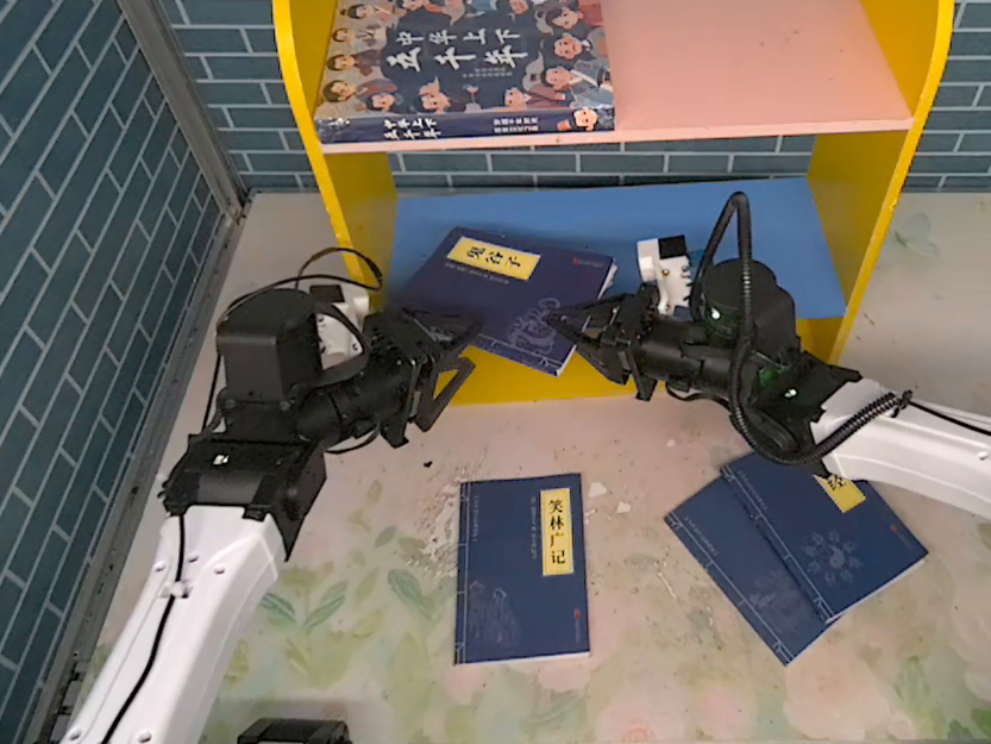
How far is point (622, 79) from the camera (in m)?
0.774
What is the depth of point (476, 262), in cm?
86.9
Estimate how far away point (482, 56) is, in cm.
74.1
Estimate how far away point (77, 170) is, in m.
0.933
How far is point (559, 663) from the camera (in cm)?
84.1
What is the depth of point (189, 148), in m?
1.187
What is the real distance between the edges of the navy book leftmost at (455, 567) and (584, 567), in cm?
13.2
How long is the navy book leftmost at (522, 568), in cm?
19.5
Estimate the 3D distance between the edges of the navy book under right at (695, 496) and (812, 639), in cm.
18.0
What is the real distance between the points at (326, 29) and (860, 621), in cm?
75.2
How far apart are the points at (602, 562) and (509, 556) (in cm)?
9.6
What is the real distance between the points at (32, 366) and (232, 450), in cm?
43.0
